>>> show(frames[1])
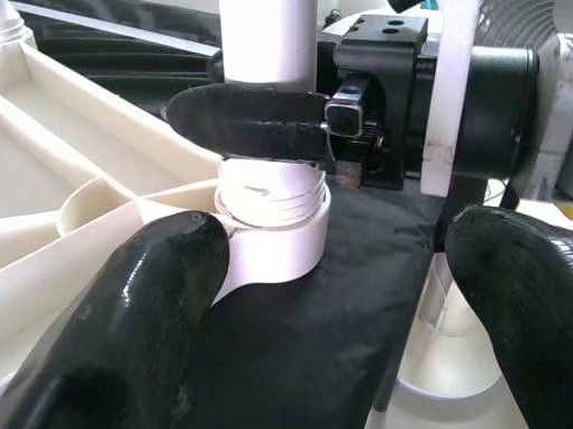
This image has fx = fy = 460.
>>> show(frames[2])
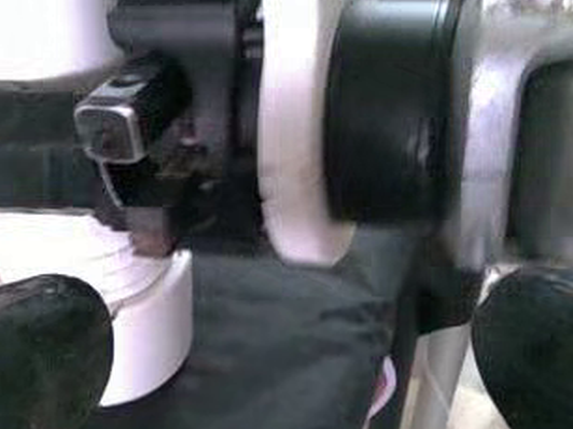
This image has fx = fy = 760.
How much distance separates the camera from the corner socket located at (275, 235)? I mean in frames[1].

Roughly 0.207 meters.

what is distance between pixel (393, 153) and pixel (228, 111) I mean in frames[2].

My estimate is 0.028 meters.

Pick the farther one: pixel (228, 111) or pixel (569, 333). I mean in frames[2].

That's pixel (228, 111).

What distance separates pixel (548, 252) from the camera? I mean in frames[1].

About 0.068 meters from the camera.

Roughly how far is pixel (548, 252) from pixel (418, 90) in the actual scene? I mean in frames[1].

Just about 0.079 meters.

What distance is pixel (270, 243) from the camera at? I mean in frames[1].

0.212 meters.

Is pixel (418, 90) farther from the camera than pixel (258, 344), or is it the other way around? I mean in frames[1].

Pixel (258, 344) is further.

